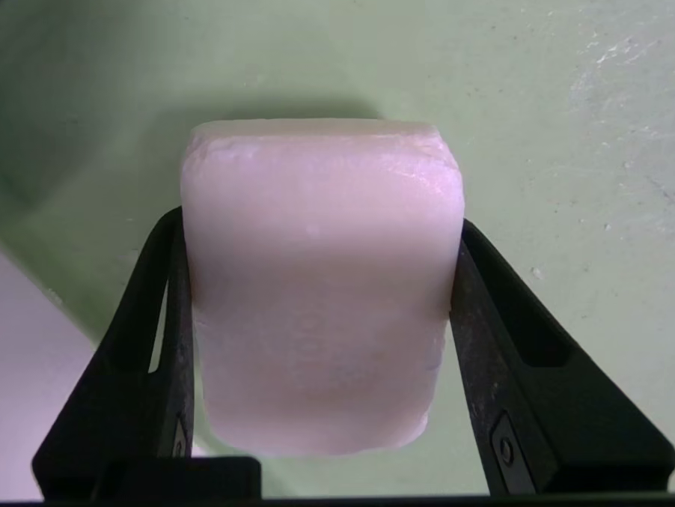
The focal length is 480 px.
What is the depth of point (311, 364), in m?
0.119
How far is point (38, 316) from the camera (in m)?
0.163
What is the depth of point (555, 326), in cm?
9.1
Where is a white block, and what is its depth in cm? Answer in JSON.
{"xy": [322, 198], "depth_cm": 10.4}
